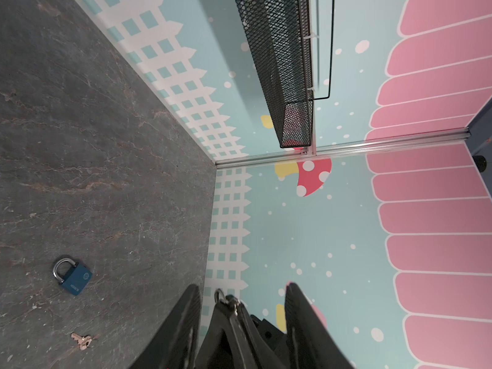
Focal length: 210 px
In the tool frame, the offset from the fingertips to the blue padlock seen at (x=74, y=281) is 28 centimeters left, 21 centimeters down and 18 centimeters forward.
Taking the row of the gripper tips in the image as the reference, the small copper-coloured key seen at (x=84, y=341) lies below it.
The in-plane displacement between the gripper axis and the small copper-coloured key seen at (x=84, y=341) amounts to 27 centimeters left and 32 centimeters down.
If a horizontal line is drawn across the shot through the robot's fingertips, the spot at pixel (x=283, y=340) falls below it.
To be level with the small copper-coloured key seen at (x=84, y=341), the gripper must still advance 15 centimeters.
